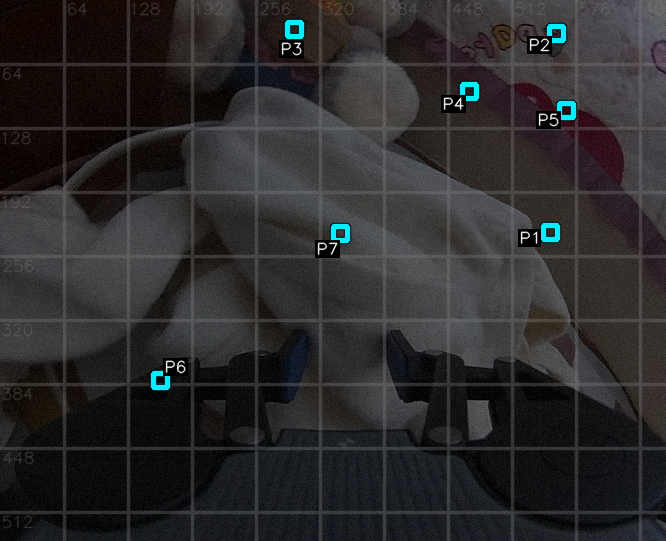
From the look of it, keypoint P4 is 40.5 cm from the camera.
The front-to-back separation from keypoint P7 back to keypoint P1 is 28.6 cm.
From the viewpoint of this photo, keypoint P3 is 26.2 cm away.
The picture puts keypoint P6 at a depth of 8.1 cm.
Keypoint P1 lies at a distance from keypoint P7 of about 42.4 cm.
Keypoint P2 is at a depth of 28.7 cm.
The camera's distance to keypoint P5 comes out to 32.9 cm.
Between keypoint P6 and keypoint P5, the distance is 49.1 cm.
